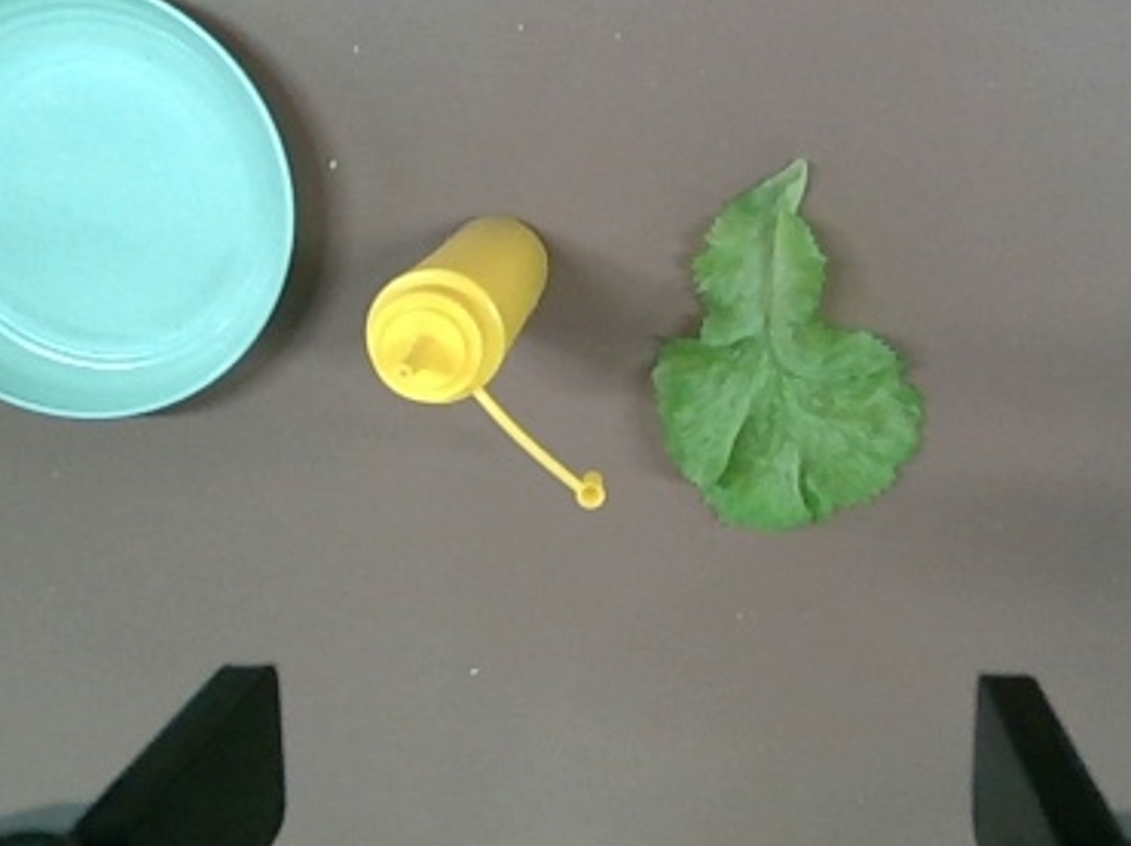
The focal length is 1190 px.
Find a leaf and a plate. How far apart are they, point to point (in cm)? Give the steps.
Leaf: at (784, 374), depth ≈ 53.7 cm
Plate: at (68, 187), depth ≈ 53.2 cm
Difference across the image ≈ 33.5 cm
Depth difference = 53.7 − 53.2 = 0.5 cm
Total distance = √(difference across the image² + depth difference²) = √(33.5² + 0.5²) = 33.5 cm
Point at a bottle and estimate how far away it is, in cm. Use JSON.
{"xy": [460, 313], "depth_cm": 39.5}
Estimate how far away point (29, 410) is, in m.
0.559
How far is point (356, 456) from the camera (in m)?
0.562
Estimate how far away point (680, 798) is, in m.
0.596
